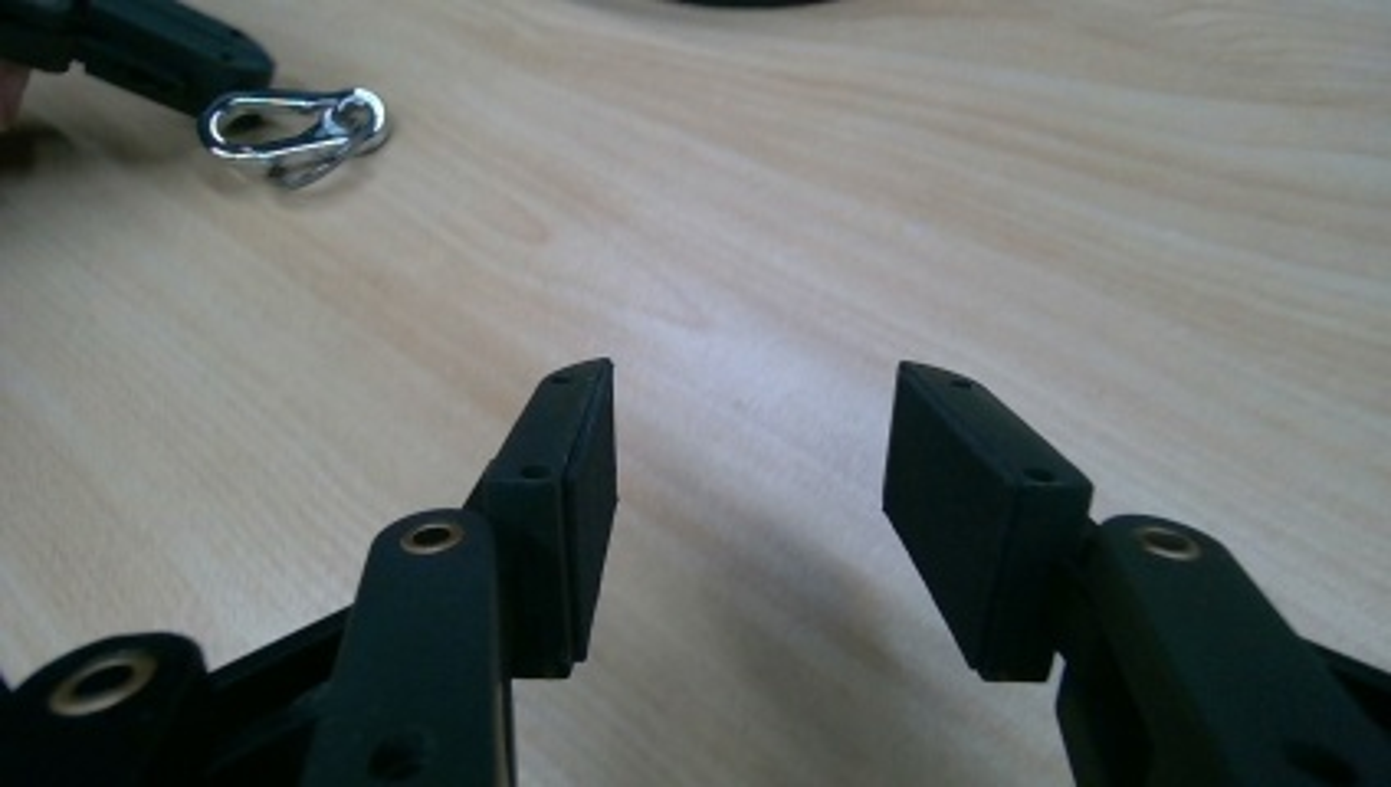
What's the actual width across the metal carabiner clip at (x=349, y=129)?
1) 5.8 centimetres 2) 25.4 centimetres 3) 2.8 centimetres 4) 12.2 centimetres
3)
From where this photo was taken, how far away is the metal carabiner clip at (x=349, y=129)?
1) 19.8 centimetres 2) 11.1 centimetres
1)
